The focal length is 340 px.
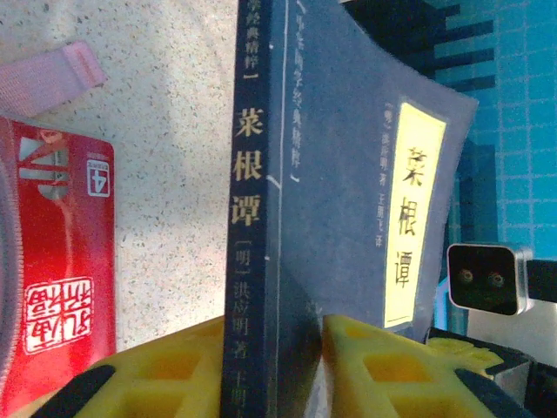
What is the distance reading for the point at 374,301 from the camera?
0.415 ft

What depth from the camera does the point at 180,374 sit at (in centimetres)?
7.1

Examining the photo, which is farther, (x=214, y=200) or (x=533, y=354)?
(x=214, y=200)

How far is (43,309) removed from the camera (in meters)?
0.18

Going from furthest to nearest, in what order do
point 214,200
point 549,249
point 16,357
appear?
point 549,249
point 214,200
point 16,357

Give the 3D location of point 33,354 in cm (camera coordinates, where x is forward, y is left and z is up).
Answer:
(17.3, 12.7, -7.6)

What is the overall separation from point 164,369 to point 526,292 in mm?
209

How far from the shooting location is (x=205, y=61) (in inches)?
13.05

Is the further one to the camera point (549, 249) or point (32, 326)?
point (549, 249)

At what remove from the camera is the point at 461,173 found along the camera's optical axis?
1.798 feet

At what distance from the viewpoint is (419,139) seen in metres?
0.14

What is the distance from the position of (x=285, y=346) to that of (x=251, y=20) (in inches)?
2.65

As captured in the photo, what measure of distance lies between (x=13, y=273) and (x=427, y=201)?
0.16m

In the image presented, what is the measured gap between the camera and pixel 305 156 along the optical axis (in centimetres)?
8.1

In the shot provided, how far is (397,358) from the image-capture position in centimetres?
6.9

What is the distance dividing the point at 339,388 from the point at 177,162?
25.4 centimetres

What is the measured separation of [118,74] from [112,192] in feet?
0.28

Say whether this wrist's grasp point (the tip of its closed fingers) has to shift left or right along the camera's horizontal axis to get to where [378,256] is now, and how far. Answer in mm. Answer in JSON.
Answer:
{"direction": "right", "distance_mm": 36}

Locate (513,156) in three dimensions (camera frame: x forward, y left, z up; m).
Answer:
(0.518, -0.363, 0.081)

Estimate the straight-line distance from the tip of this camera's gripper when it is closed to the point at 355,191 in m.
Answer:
0.05

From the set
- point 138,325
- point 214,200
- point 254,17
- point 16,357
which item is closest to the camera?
point 254,17

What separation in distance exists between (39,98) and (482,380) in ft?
0.75

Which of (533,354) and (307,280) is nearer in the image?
(307,280)

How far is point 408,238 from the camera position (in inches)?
5.61

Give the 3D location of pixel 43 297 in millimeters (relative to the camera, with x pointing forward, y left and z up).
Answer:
(178, 125, -47)

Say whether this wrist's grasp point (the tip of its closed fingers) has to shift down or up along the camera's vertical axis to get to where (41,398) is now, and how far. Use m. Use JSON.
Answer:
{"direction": "down", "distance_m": 0.066}

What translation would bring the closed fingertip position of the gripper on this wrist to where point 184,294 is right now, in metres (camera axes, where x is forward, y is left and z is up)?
(0.199, 0.082, -0.040)
